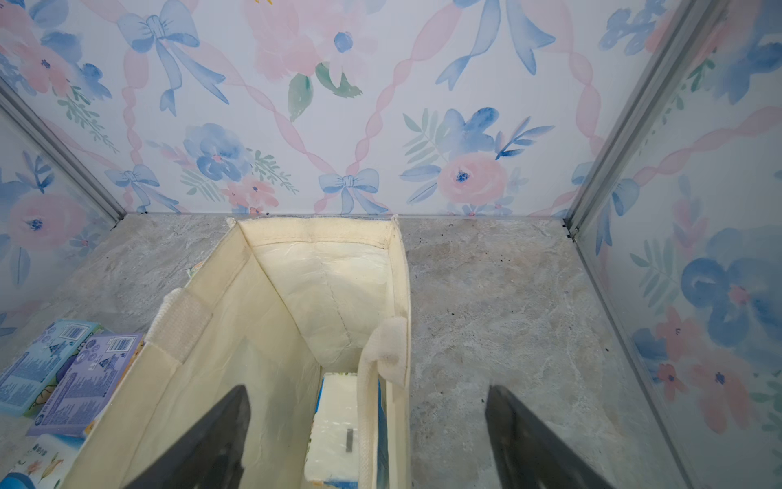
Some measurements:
Seen from the camera, the canvas bag at (278, 311) lies at a depth of 0.317 meters.
Measured left/right from the fingertips, the canvas bag at (278, 311) sits 0.113 meters to the left.
